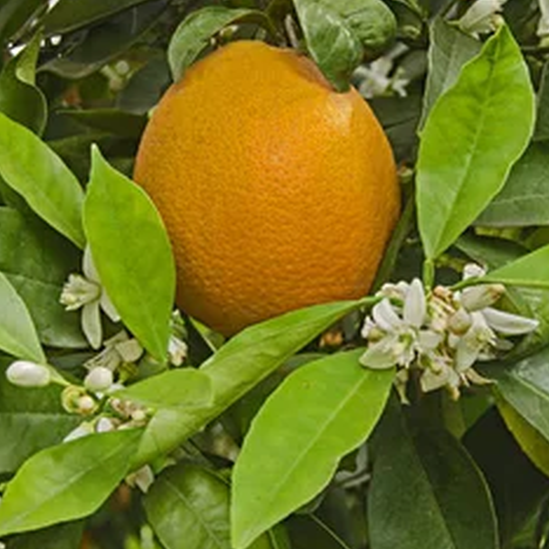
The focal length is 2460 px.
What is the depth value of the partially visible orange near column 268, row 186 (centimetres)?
68.5 cm
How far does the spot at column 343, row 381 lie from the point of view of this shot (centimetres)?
66.7 cm
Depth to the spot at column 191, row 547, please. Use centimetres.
69.3 cm
